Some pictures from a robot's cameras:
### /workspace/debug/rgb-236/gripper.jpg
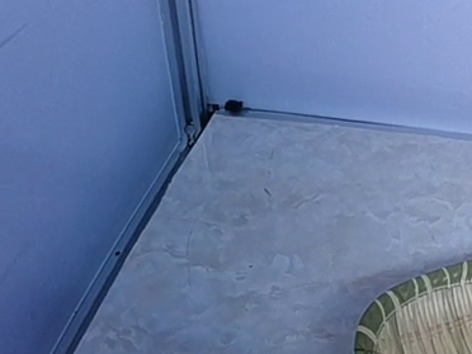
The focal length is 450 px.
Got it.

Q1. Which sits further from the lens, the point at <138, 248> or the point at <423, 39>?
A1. The point at <423, 39>

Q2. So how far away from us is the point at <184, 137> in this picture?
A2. About 20.0 in

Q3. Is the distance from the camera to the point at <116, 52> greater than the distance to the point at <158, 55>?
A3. No

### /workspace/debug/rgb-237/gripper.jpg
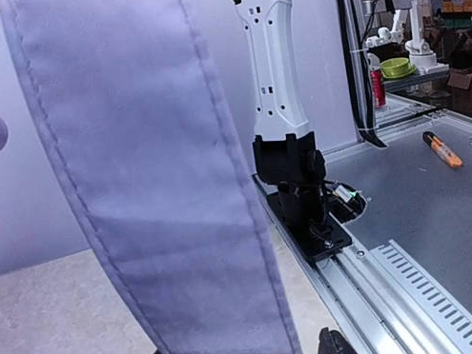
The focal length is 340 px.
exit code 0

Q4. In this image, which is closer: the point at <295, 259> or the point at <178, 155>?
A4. The point at <178, 155>

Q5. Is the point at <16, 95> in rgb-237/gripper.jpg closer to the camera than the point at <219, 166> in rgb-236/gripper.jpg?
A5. No

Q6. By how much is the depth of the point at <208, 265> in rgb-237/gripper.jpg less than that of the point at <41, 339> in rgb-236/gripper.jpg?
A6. 9.0 in

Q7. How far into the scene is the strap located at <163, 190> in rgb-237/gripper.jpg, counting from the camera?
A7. About 2.5 in

